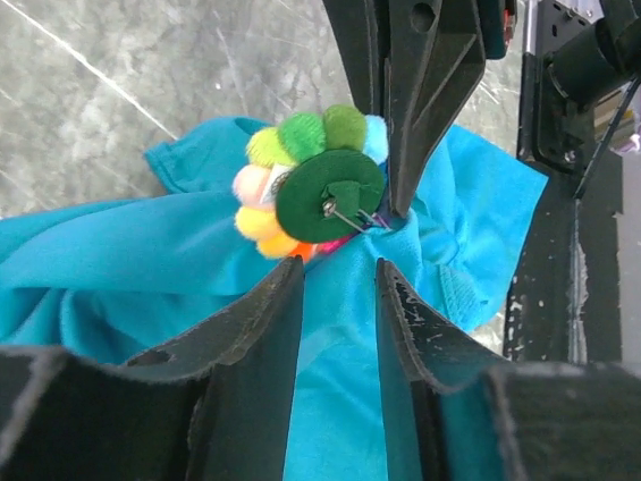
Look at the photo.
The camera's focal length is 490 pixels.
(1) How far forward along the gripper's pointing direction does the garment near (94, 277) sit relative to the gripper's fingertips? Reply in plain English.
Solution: The garment is 1.3 in ahead.
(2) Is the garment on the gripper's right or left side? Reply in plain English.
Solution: Pretty sure it's left.
